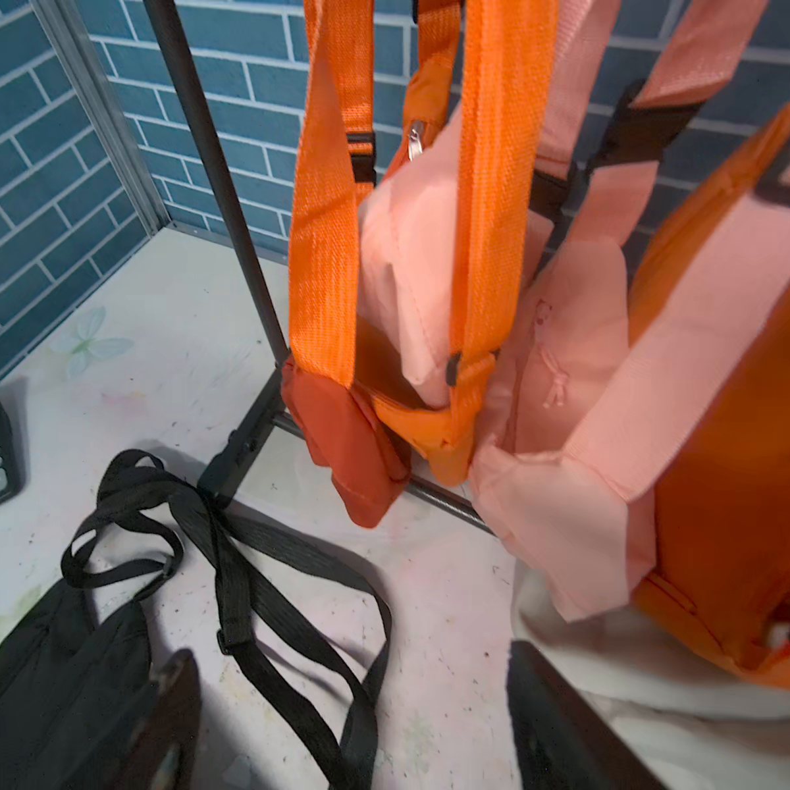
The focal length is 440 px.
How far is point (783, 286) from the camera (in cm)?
14.1
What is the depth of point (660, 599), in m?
0.263
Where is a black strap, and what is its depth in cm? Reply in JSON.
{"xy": [135, 489], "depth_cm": 38.6}
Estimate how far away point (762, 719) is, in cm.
20.8
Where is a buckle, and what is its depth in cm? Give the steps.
Position in the image: (640, 133)
Endpoints: (609, 120), (665, 147)
Size in pixels = √((665 - 609)² + (147 - 120)²) = 62 px
True size ≈ 3.6 cm
Depth = focal length · true size / size in pixels = 440 · 3.6 / 62 = 25.5 cm
